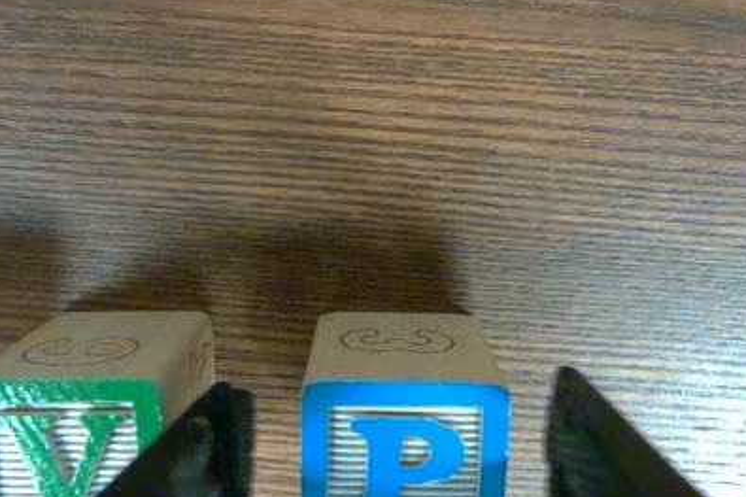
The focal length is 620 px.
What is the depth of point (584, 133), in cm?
11.3
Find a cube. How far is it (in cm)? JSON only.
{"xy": [405, 386], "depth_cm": 8.7}
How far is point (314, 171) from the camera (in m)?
0.113
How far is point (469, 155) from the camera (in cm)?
11.3
